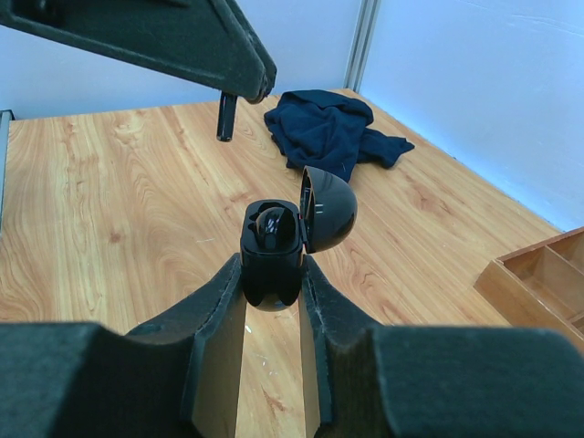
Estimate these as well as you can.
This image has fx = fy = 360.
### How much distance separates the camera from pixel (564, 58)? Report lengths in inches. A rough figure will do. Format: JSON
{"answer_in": 20}

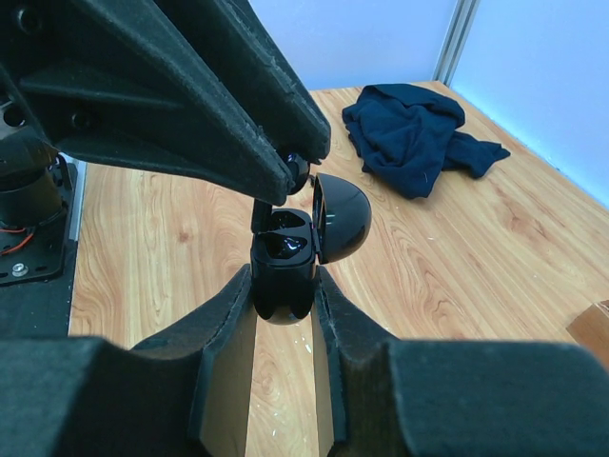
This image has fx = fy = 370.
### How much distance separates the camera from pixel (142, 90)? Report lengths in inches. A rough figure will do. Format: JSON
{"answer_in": 4}

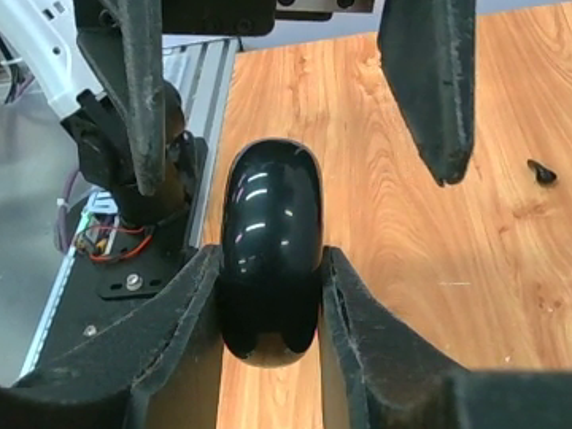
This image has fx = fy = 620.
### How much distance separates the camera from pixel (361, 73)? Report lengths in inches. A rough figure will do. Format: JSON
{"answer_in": 27}

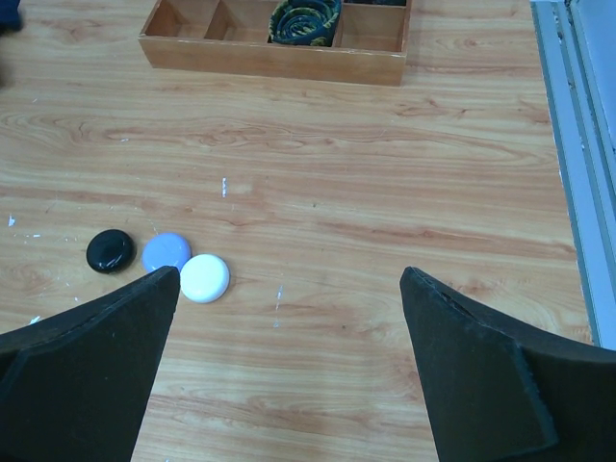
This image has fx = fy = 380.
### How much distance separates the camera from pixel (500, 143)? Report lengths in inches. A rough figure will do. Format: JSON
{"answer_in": 17}

